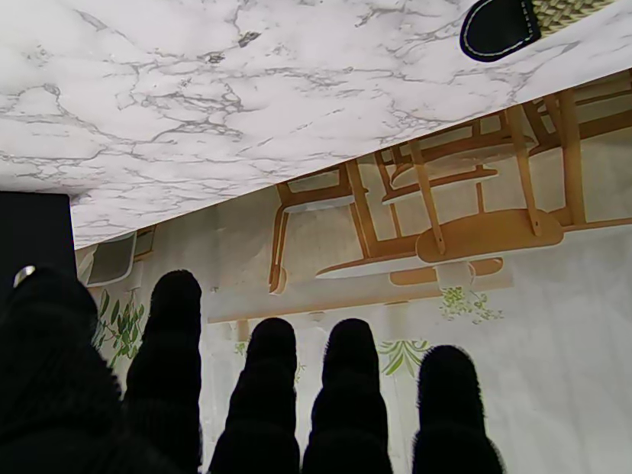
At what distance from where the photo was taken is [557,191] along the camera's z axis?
0.600 m

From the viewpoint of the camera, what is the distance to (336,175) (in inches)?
27.76

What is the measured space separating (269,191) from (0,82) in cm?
54.2

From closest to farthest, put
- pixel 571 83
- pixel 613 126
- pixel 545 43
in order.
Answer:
pixel 545 43, pixel 571 83, pixel 613 126

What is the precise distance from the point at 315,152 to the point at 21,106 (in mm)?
280

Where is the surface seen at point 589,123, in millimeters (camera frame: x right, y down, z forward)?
(346, -146, 601)

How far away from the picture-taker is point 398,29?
0.254 m

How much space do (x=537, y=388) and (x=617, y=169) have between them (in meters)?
0.291

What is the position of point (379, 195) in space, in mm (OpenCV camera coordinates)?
(95, -63, 677)

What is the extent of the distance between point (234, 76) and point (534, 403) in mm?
536

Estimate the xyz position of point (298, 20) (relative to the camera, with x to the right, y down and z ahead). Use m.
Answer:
(-0.010, -0.114, 0.223)

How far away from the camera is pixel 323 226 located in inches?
27.55

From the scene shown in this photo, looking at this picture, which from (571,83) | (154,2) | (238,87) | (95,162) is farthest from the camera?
(571,83)

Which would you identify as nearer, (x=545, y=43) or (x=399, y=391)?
(x=545, y=43)

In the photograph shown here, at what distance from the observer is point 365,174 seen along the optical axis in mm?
687

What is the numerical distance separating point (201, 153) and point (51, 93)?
16.4 centimetres

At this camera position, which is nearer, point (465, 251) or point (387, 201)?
point (465, 251)

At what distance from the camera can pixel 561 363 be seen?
562mm

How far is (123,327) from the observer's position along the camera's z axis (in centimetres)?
88.1

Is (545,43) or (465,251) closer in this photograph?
(545,43)

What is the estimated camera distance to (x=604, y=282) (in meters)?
0.565

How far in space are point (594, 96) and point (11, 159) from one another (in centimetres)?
68.3

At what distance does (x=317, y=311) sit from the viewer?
26.64 inches
